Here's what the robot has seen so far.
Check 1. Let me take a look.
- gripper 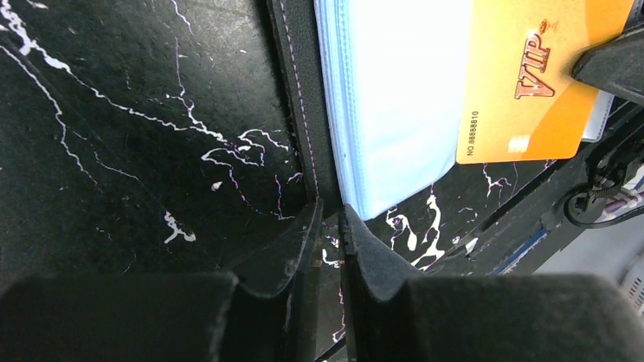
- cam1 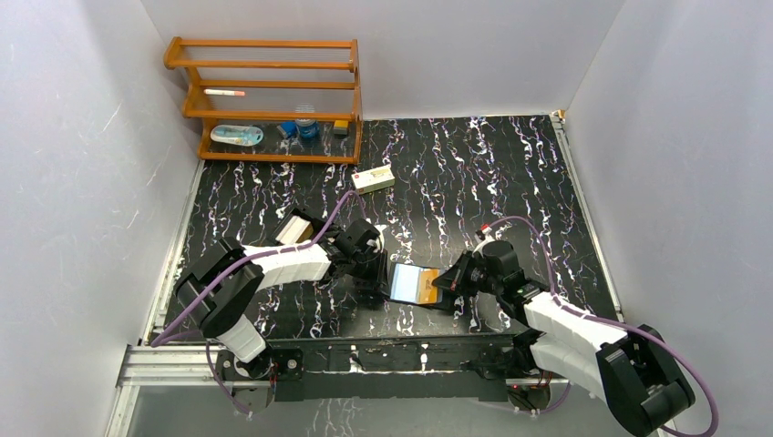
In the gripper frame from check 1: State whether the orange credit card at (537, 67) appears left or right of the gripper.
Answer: right
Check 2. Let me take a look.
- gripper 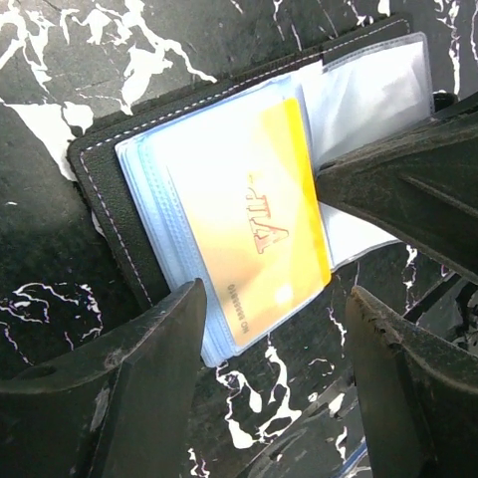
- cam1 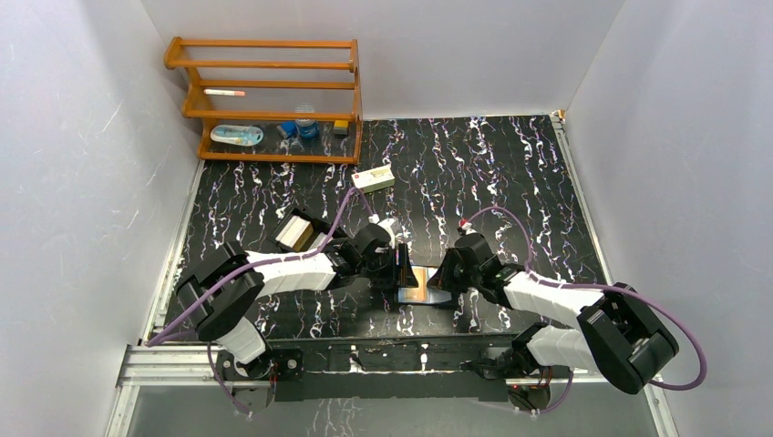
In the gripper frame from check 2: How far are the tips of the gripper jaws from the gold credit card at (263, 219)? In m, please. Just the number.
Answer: 0.030
